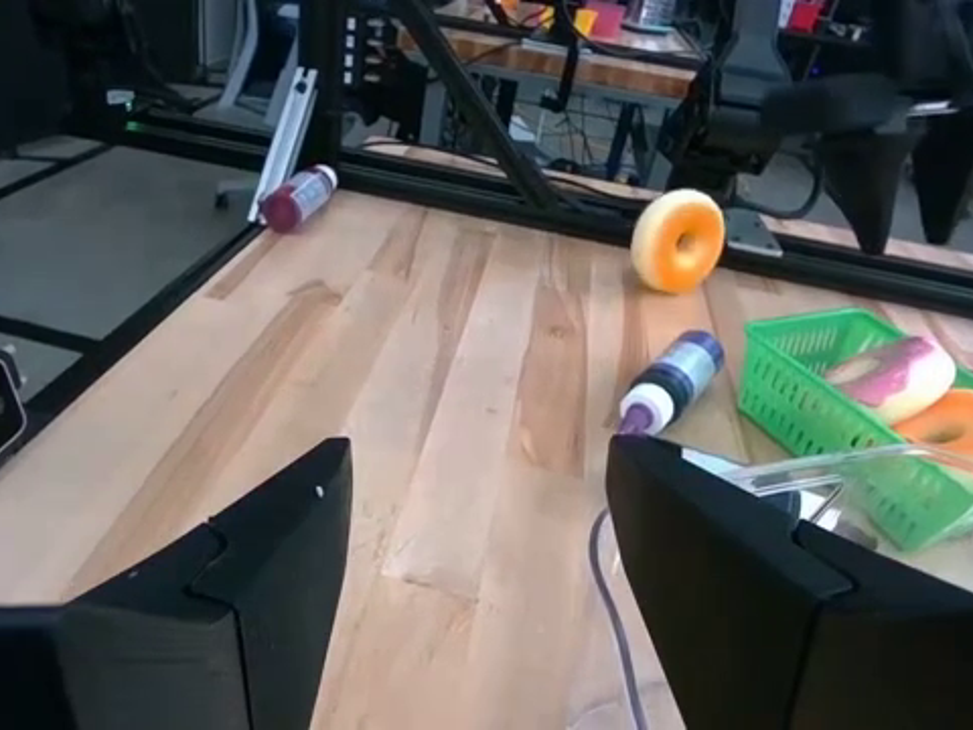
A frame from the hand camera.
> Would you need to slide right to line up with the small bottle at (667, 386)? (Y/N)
Y
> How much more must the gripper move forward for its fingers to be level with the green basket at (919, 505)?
Looks like 16.7cm.
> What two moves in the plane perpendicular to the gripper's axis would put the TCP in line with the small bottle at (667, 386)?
The gripper should go 12.7cm right and 9.5cm down.
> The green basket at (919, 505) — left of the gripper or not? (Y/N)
N
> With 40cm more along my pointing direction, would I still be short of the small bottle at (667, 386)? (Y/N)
N
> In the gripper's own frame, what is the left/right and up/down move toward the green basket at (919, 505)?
The gripper should go 21.8cm right and 11.7cm down.
